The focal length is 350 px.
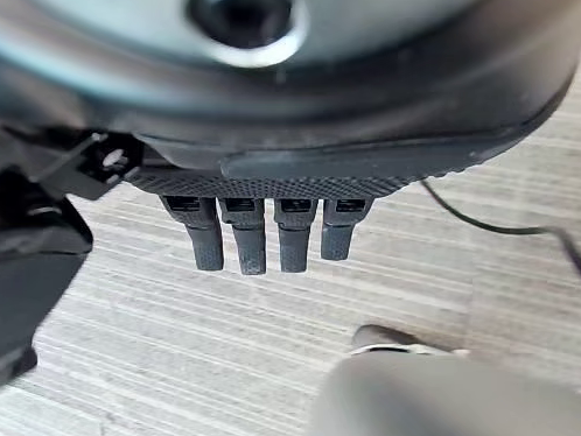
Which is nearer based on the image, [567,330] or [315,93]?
[315,93]

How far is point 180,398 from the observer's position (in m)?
0.601

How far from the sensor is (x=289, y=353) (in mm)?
567

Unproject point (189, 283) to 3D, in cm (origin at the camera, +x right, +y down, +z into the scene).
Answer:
(-17.8, 11.6, 60.9)

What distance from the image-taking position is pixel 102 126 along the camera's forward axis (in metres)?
0.056

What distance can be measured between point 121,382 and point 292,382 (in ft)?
1.044

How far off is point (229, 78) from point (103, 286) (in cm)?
69.5

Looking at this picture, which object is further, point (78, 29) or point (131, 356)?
point (131, 356)

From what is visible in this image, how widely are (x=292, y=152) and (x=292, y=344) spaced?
54.7 cm

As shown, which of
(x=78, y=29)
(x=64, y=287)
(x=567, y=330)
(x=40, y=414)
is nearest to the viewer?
(x=78, y=29)

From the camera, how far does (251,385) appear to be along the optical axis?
577 millimetres

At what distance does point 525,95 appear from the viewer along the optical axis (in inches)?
2.48

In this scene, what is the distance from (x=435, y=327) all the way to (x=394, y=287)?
0.083m

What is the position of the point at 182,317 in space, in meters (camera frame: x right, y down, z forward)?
(-0.191, 0.176, 0.609)

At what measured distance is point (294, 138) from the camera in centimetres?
6.2

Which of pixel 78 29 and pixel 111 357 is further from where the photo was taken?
pixel 111 357

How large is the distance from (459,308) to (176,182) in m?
0.544

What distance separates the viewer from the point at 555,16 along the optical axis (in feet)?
0.183

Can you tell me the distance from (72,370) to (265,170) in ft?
2.516

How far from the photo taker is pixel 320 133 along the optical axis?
62 mm

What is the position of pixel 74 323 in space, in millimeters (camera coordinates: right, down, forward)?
(-409, 200, 651)

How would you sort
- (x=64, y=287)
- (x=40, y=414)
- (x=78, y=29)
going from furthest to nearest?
(x=40, y=414)
(x=64, y=287)
(x=78, y=29)

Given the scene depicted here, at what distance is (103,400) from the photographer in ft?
2.072
